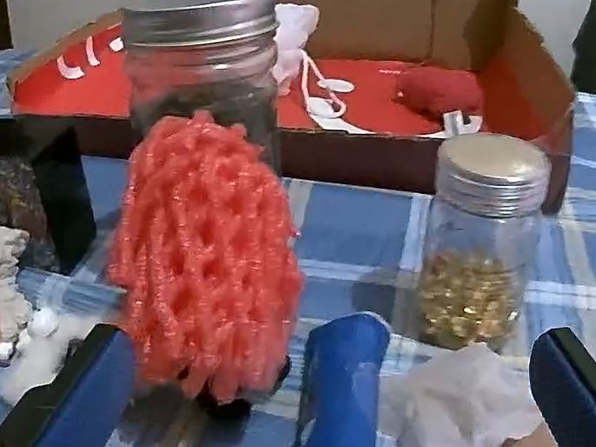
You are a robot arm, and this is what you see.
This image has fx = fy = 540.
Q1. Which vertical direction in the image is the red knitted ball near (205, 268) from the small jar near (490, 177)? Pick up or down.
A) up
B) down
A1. B

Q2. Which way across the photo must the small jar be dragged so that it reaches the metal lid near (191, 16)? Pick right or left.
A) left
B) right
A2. A

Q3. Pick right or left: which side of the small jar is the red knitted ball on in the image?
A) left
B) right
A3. A

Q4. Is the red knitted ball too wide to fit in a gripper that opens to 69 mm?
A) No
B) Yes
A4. A

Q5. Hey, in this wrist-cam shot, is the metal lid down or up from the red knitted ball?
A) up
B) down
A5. A

